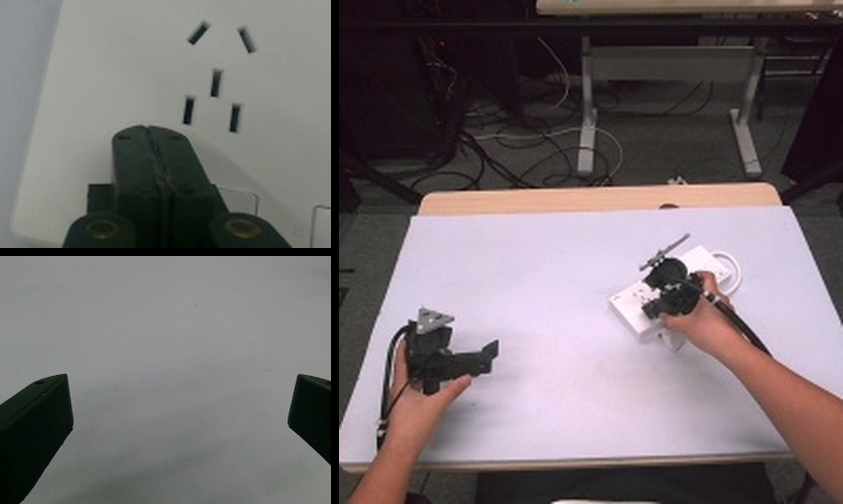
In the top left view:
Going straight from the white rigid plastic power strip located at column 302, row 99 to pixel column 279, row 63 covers 1.2 cm.
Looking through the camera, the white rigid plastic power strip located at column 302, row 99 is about 12.2 cm away.
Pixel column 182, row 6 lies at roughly 12.7 cm from the camera.
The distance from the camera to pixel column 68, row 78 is 12.0 cm.
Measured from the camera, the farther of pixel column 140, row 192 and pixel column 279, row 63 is pixel column 279, row 63.
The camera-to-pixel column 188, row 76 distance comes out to 12.2 cm.
